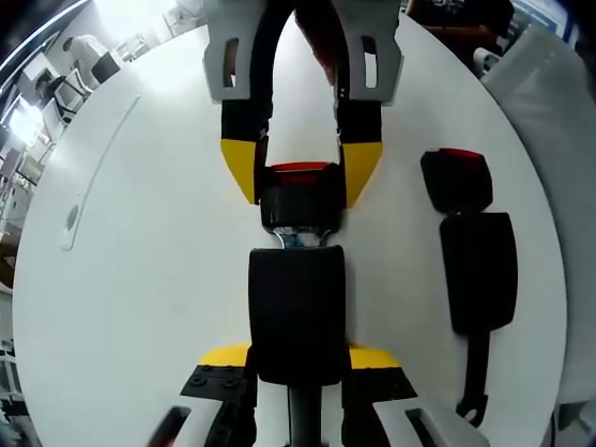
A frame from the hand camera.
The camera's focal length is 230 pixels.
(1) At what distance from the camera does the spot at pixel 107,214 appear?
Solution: 17.7 cm.
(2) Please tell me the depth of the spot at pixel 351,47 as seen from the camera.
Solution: 7.9 cm.
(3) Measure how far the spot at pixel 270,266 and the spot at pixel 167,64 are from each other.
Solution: 46.2 cm.
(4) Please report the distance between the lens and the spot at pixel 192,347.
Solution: 12.2 cm.
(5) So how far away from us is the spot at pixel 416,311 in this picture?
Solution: 11.5 cm.
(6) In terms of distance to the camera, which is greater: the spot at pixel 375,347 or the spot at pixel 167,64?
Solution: The spot at pixel 167,64.
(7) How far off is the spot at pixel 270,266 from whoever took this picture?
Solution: 10.3 cm.
